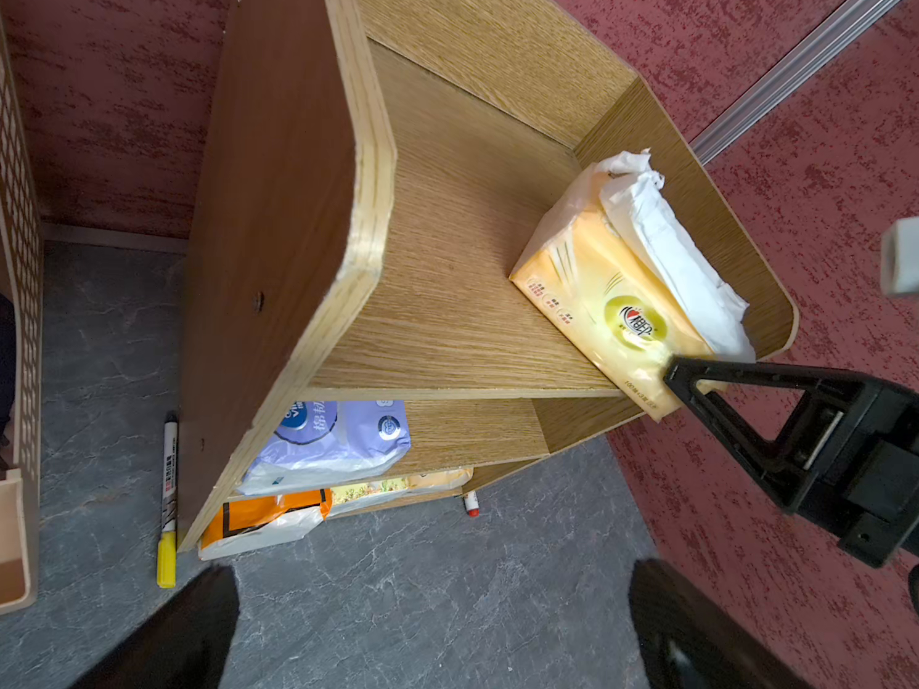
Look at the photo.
The side offset from the fingertips to the yellow marker at x=166, y=550 works out to 23 centimetres to the left.
The image puts the yellow marker at x=166, y=550 at a depth of 35 centimetres.
